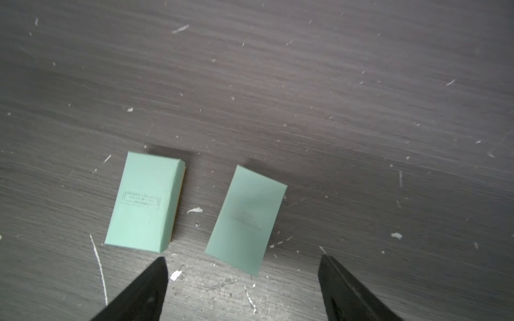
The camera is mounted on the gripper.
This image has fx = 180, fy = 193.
Roughly how far is the plainer box at (246, 216) from the framed-print box at (144, 201) in the actual scene? Measure in inches. Round it. Don't use digits. four inches
the plainer box at (246, 216) how wide
Measure in inches. Round it. Don't use digits. two inches
Estimate depth: the framed-print box at (144, 201). Measure in inches. Round it. Don't use digits. six inches
